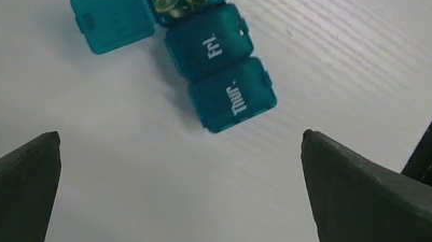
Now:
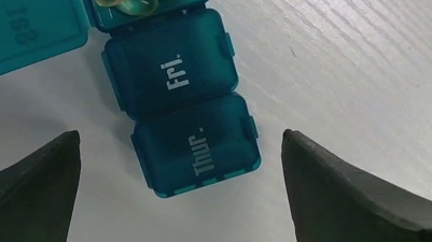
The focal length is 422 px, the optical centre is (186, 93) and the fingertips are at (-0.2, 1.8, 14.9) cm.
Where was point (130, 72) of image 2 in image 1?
[183, 49]
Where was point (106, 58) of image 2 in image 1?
[166, 42]
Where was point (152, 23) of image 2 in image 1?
[193, 16]
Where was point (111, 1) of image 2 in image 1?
[165, 8]
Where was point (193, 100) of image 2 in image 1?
[226, 63]
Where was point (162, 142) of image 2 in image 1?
[208, 94]
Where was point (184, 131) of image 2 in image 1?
[223, 85]
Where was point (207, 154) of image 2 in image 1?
[240, 98]
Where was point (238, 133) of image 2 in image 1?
[259, 83]
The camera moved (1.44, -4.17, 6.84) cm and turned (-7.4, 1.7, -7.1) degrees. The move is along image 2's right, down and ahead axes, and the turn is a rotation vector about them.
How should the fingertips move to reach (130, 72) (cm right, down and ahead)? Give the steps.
Match in image 1: (183, 49)
Lens distortion: small
Corrected for the turn = (183, 49) rotated by (7.4, -1.7, 7.1) degrees = (179, -8)
Shift in y = -8 - 72 = -80 px
Pixels from centre = -8 - 93 = -101 px
Depth = (focal length × move down - pixels from centre × move ahead) / shift = (422 × (-4.17) - (-101) × 6.84) / (-80) = (-1759.74 - (-690.84)) / (-80) = -1068.9 / (-80) = 13.4 cm
Right of the camera = (x - centre x) × depth / focal length = (130 - 186) × 13.4 / 422 = -1.8 cm
Down from the camera = (y - centre y) × depth / focal length = (72 - 93) × 13.4 / 422 = -0.7 cm
Offset = (right, down, depth) - fingertips = (-1.8, -0.7, 13.4) - (-0.2, 1.8, 14.9) = (-1.6, -2.5, -1.5) cm
Between the fingers? no
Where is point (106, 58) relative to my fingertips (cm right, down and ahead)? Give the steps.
Match in image 1: (166, 42)
Lens distortion: small
Corrected for the turn = (166, 42) rotated by (7.4, -1.7, 7.1) degrees = (163, -17)
Shift in y = -17 - 58 = -75 px
Pixels from centre = -17 - 93 = -110 px
Depth = (focal length × move down - pixels from centre × move ahead) / shift = (422 × (-4.17) - (-110) × 6.84) / (-75) = (-1759.74 - (-752.4)) / (-75) = -1007.34 / (-75) = 13.4 cm
Right of the camera = (x - centre x) × depth / focal length = (106 - 186) × 13.4 / 422 = -2.5 cm
Down from the camera = (y - centre y) × depth / focal length = (58 - 93) × 13.4 / 422 = -1.1 cm
Offset = (right, down, depth) - fingertips = (-2.5, -1.1, 13.4) - (-0.2, 1.8, 14.9) = (-2.3, -2.9, -1.5) cm
Between the fingers? no
